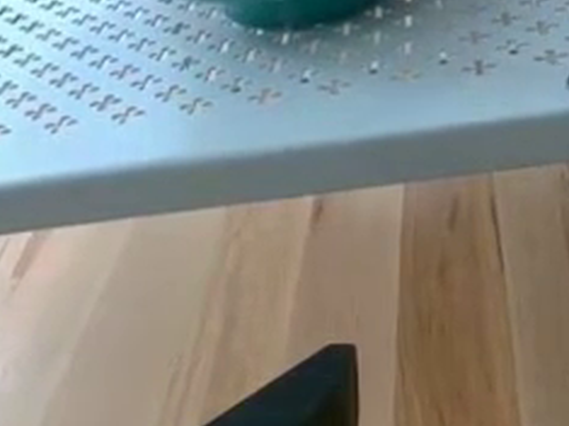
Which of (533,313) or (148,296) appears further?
(148,296)

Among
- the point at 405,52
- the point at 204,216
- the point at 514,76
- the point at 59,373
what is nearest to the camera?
the point at 514,76

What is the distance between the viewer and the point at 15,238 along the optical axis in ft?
1.405

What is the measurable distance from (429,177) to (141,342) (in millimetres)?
210

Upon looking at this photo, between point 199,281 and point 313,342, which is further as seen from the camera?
point 199,281

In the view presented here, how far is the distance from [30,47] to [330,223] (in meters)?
0.166

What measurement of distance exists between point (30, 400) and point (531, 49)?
246 mm

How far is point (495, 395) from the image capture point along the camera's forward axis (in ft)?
0.865

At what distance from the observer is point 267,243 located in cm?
37.1

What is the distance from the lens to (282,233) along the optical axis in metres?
0.375

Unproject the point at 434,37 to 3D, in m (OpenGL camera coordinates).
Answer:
(0.036, 0.042, -0.184)

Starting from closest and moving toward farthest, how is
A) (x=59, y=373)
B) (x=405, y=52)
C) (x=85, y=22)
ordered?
(x=405, y=52) < (x=85, y=22) < (x=59, y=373)

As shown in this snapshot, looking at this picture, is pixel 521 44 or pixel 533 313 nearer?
pixel 521 44

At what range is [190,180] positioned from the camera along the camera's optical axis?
16.8 cm

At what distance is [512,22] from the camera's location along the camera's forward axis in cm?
18.1

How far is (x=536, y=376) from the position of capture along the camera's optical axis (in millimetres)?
265

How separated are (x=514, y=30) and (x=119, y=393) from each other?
0.214 meters

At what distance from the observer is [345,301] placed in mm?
326

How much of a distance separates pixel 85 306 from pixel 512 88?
0.847ft

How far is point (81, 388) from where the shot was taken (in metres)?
0.326

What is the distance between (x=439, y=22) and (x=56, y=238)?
0.910ft

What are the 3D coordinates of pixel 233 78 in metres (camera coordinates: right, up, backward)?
(-0.011, 0.031, -0.193)

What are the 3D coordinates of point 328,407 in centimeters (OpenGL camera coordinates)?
(0.5, -2.1, -8.6)
